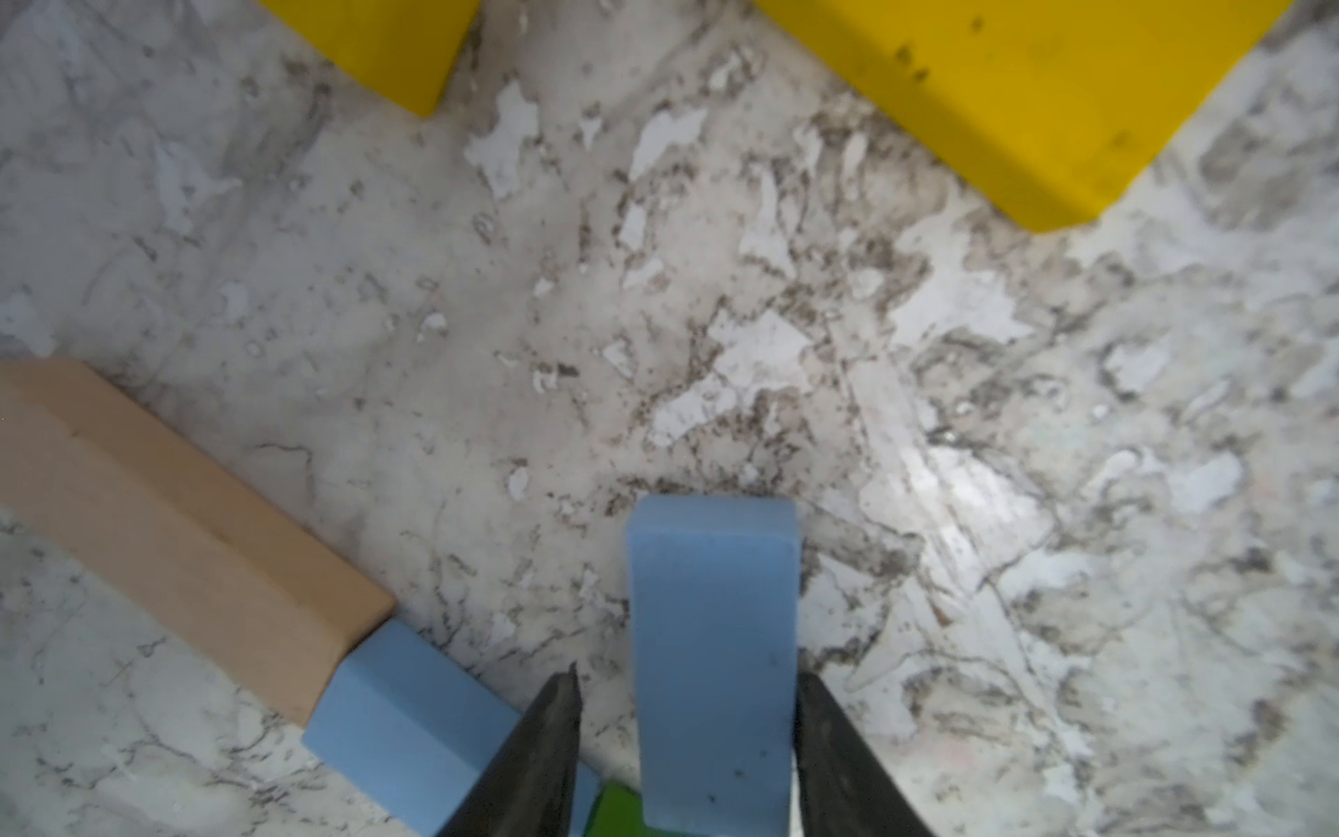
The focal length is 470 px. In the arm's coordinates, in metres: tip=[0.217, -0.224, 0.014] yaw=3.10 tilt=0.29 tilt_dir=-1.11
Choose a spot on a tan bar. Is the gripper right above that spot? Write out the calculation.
Tan bar: pixel (180, 536)
Spot straight below the gripper: (676, 692)
Error right in the picture ≈ -0.102 m
Error up in the picture ≈ 0.029 m
Picture right, in the arm's axes = (cos(yaw), sin(yaw)) = (cos(3.10), sin(3.10)) = (-0.999, 0.042)
Picture up, in the arm's axes = (-sin(yaw), cos(yaw)) = (-0.042, -0.999)
Move = error right * picture right + error up * picture up = -0.102 * (-0.999, 0.042) + 0.029 * (-0.042, -0.999) = (0.101, -0.033) m
New position = tip + move = (0.217, -0.224) + (0.101, -0.033) = (0.318, -0.257) m
Distance to move = sqrt(0.101^2 + (-0.033)^2) = 0.106 m
Lined up (within 0.02 m)? 0.106 >= 0.02, so no
